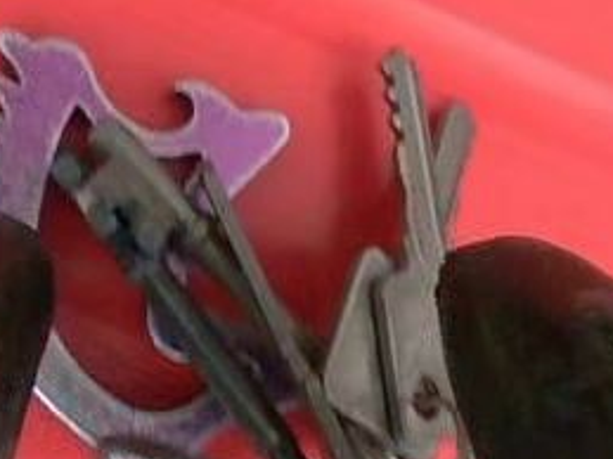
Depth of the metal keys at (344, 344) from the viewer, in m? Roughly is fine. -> 0.12 meters
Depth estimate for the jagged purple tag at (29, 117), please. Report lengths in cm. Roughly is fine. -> 12 centimeters
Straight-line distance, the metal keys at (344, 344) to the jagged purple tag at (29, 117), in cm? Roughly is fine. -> 5 centimeters
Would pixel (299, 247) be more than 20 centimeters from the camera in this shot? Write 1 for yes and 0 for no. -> 0
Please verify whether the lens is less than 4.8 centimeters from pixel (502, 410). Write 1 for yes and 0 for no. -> 0
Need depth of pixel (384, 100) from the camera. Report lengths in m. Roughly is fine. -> 0.14 meters
